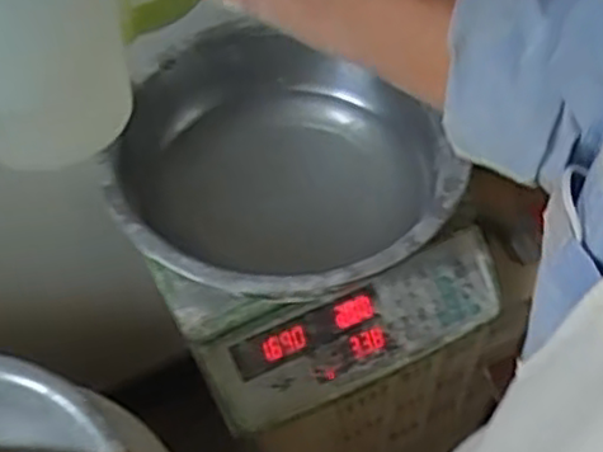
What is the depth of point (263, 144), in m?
0.73
